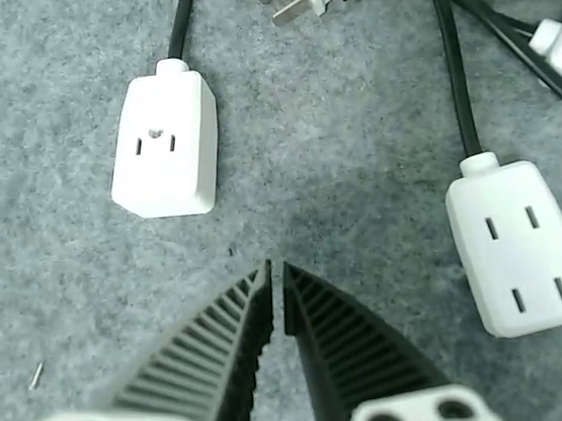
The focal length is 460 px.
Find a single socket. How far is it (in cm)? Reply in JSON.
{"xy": [163, 145], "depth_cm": 15.2}
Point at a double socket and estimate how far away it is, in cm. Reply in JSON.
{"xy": [522, 247], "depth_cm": 13.3}
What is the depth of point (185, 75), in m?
0.161
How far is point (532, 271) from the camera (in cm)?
13.0
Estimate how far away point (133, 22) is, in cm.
18.8
